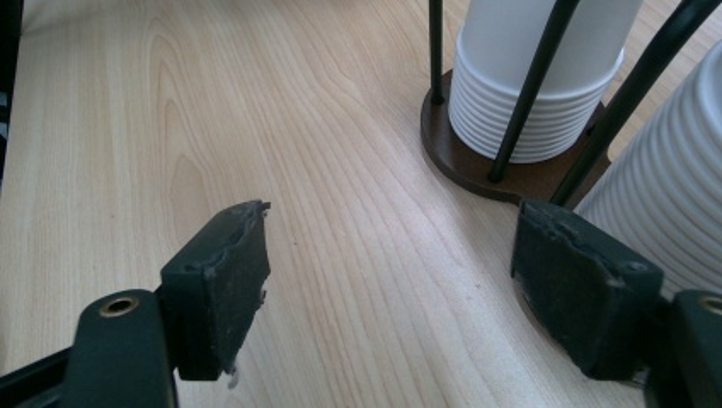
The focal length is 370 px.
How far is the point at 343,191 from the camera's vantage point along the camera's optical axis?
223 millimetres

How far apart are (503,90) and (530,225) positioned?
9.7cm

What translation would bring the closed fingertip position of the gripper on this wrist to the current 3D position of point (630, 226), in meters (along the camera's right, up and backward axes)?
(0.086, -0.002, -0.016)

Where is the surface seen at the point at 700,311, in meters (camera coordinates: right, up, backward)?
(0.055, -0.018, -0.059)

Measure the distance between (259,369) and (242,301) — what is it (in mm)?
114

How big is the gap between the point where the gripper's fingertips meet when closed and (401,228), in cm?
9.5

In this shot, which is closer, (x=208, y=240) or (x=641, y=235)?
(x=208, y=240)

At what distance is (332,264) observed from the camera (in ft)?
0.659

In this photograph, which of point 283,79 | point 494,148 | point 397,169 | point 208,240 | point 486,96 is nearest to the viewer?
point 208,240

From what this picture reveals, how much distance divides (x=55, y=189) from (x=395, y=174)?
0.232m

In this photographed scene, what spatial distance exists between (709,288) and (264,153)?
0.223 meters

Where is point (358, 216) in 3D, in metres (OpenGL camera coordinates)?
(-0.001, -0.008, -0.213)

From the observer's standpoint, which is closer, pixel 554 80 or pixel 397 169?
pixel 554 80

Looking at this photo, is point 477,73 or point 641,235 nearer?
point 641,235

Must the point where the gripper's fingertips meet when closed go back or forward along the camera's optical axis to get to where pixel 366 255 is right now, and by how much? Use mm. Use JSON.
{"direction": "forward", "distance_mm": 88}

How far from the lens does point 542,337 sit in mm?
171

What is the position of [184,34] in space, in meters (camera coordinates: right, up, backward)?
(-0.153, 0.147, -0.321)

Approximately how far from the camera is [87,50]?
32.7cm

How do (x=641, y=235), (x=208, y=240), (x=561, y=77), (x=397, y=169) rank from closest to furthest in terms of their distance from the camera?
(x=208, y=240)
(x=641, y=235)
(x=561, y=77)
(x=397, y=169)

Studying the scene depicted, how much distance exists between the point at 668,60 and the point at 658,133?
0.028 metres

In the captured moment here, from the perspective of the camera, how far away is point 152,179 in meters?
0.245

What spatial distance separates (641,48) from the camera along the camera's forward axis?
9.92 inches

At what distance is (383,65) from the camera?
0.894 feet

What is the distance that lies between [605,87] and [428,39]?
147mm

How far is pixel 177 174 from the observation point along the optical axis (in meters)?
0.245

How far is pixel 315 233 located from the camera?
21.1 cm

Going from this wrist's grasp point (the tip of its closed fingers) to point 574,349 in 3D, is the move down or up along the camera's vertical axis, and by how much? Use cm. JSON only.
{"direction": "down", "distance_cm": 2.3}
